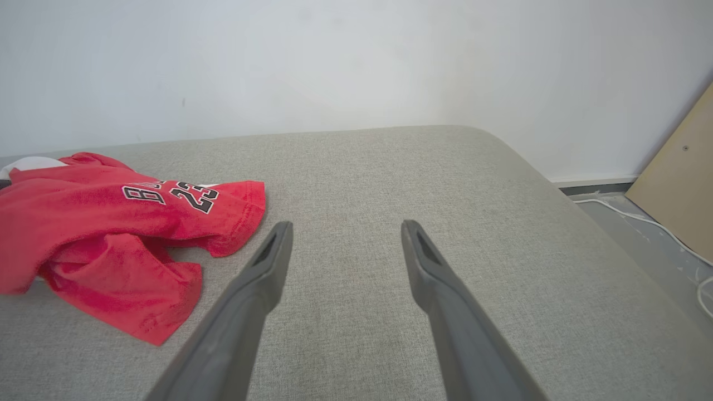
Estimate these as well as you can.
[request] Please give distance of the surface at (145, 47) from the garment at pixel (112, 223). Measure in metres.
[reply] approximately 0.448 metres
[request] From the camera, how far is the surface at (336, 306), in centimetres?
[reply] approximately 20.5 centimetres
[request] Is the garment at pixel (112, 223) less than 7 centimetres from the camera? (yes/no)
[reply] no
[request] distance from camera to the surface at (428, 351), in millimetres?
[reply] approximately 188 millimetres
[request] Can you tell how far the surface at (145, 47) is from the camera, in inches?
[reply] approximately 18.1 inches
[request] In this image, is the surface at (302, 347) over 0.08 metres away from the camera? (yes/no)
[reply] yes
